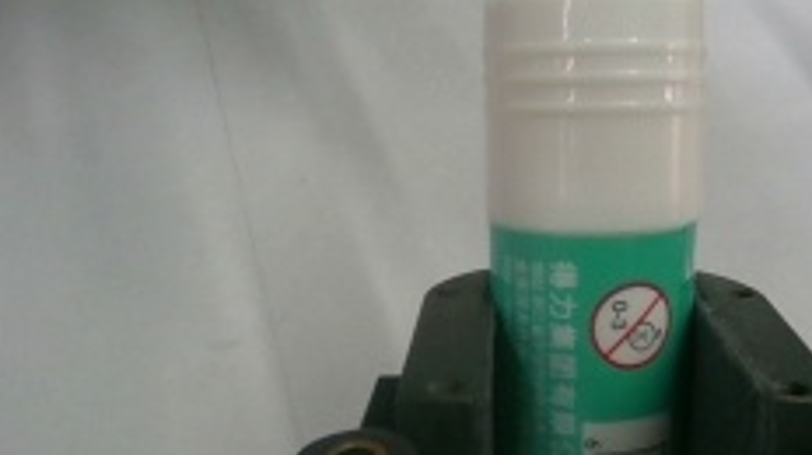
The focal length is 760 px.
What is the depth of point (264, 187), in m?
0.198
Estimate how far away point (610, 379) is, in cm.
8.8
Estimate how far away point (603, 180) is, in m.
0.084
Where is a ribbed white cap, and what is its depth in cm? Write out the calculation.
Position in the image: (589, 47)
Opposite edges: (488, 110), (698, 110)
Size in the image = 698 − 488 = 210 px
Actual size ≈ 2.4 cm
Depth = focal length × actual size / size in the image = 760 × 2.4 / 210 = 8.7 cm
